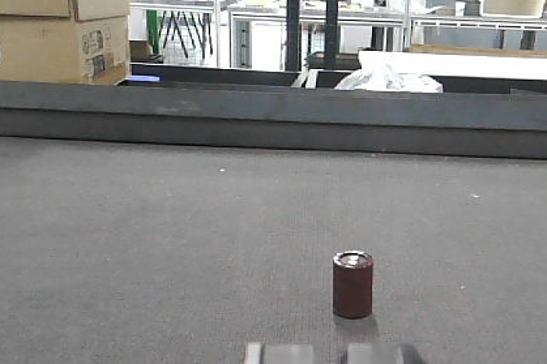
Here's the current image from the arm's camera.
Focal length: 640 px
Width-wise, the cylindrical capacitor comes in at 2.8 centimetres.
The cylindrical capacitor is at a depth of 45.7 centimetres.
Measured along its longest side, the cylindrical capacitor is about 5.0 centimetres.
